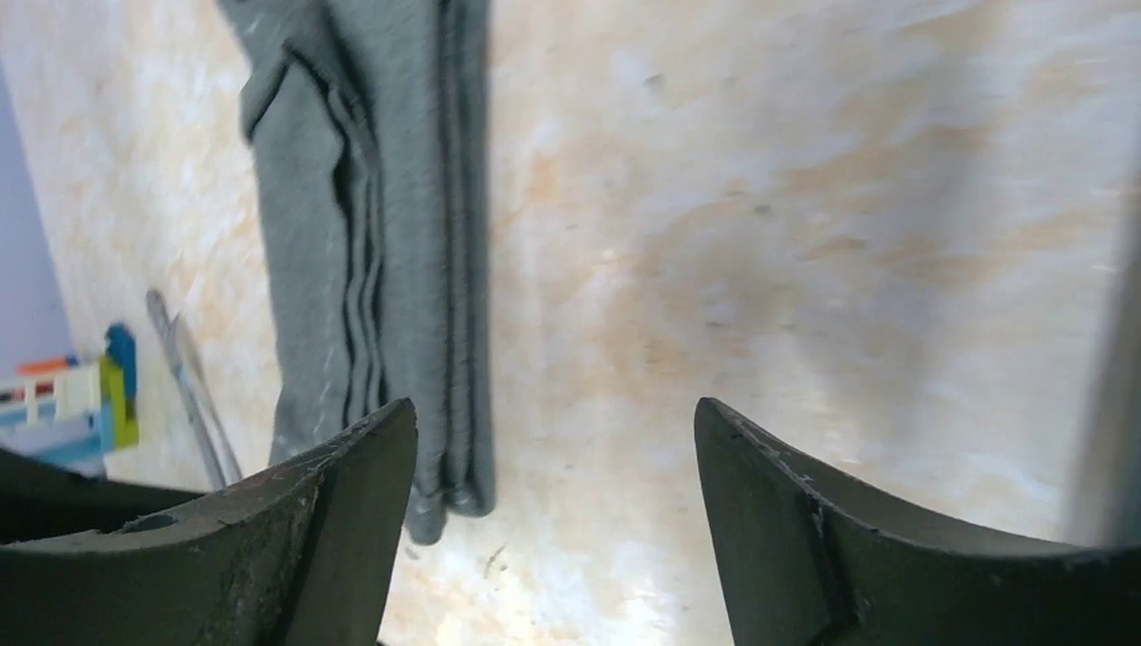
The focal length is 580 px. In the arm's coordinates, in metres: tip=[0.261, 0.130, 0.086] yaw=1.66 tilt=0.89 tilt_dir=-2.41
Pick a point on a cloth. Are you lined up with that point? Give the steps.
Cloth: pixel (362, 93)
Where the gripper would land, going straight down: (681, 352)
Offset right in the picture ≈ -0.162 m
Offset up in the picture ≈ 0.103 m
Picture right, in the arm's axes = (cos(yaw), sin(yaw)) = (cos(1.66), sin(1.66)) = (-0.089, 0.996)
Picture up, in the arm's axes = (-sin(yaw), cos(yaw)) = (-0.996, -0.089)
Move = offset right × picture right + offset up × picture up = -0.162 × (-0.089, 0.996) + 0.103 × (-0.996, -0.089) = (-0.088, -0.171) m
Target = tip + move = (0.261, 0.130) + (-0.088, -0.171) = (0.173, -0.041) m
Distance to move = √((-0.088)² + (-0.171)²) = 0.192 m
Lined up (within 0.02 m)? 0.192 ≥ 0.02, so no
